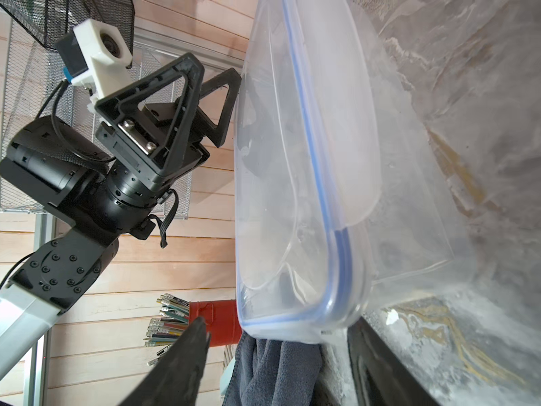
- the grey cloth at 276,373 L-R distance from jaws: 0.2 inches to the left.
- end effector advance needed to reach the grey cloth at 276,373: 2.4 inches.
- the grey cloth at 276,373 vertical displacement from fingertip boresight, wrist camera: 5.7 inches down.
